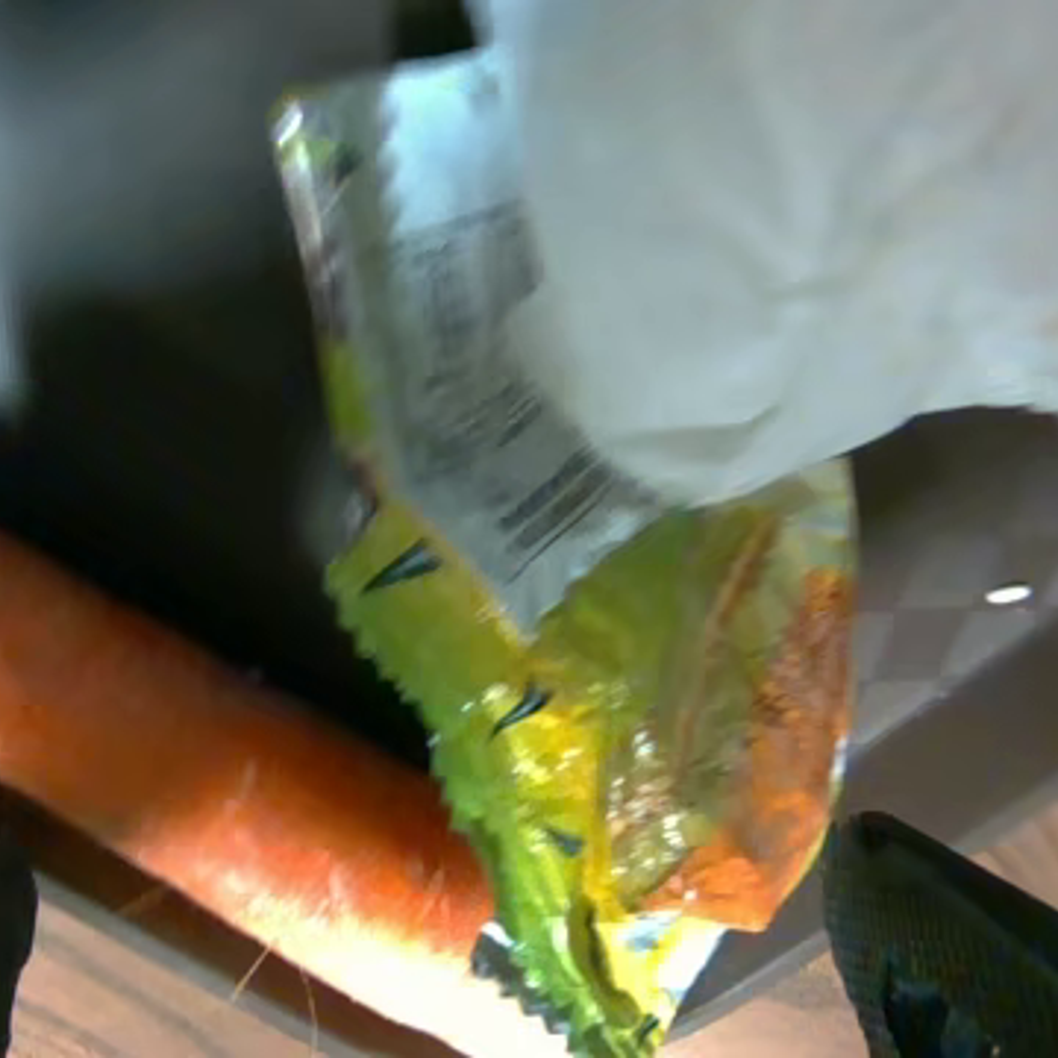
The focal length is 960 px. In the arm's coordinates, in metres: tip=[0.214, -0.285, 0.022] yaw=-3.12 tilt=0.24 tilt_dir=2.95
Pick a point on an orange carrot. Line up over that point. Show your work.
Orange carrot: pixel (27, 674)
Spot straight below the gripper: (395, 778)
Error right in the image ≈ -0.035 m
Error up in the image ≈ 0.021 m
Image right, in the arm's axes = (cos(yaw), sin(yaw)) = (cos(-3.12), sin(-3.12)) = (-1.000, -0.022)
Image up, in the arm's axes = (-sin(yaw), cos(yaw)) = (0.022, -1.000)
Move = error right × image right + error up × image up = -0.035 × (-1.000, -0.022) + 0.021 × (0.022, -1.000) = (0.035, -0.020) m
Target = tip + move = (0.214, -0.285) + (0.035, -0.020) = (0.249, -0.305) m
Distance to move = √(0.035² + (-0.020)²) = 0.040 m
Lined up already (within 0.02 m)? 0.040 ≥ 0.02, so no
